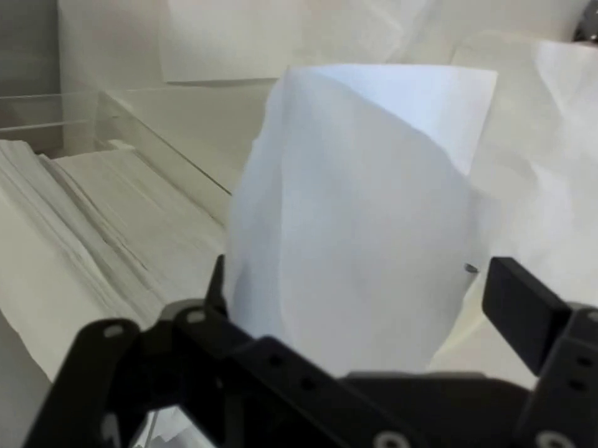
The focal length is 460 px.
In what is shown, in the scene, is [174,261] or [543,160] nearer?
[543,160]

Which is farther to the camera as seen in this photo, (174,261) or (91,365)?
(174,261)

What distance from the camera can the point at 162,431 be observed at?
0.972ft

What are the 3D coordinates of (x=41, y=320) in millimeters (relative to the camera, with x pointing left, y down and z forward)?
(163, 61, 280)

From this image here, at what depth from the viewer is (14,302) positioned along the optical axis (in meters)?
0.297

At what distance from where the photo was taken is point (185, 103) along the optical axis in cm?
39.3

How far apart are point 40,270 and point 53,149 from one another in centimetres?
29.6

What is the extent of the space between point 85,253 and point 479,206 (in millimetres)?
242

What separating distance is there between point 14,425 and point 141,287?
0.131m

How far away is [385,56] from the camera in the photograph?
0.280 metres

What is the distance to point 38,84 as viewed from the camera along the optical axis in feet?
1.611

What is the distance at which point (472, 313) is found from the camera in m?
0.295

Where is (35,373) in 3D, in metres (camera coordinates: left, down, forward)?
(0.198, 0.112, 0.333)

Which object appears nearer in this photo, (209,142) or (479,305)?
(479,305)

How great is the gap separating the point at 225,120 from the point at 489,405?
320 mm

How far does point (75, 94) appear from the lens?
488 mm

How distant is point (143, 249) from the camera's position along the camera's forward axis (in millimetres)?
328

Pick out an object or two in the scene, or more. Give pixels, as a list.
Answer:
- loose white napkin (371, 186)
